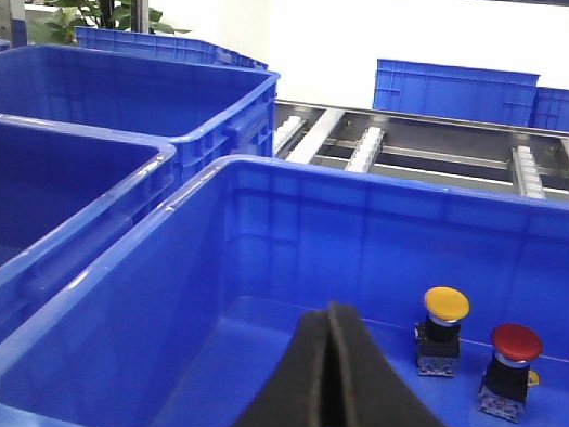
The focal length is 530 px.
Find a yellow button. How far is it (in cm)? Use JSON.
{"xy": [445, 301], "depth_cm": 42.8}
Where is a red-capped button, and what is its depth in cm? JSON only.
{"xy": [515, 341], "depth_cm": 39.3}
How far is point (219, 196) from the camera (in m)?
0.454
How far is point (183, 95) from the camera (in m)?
0.779
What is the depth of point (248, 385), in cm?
43.9
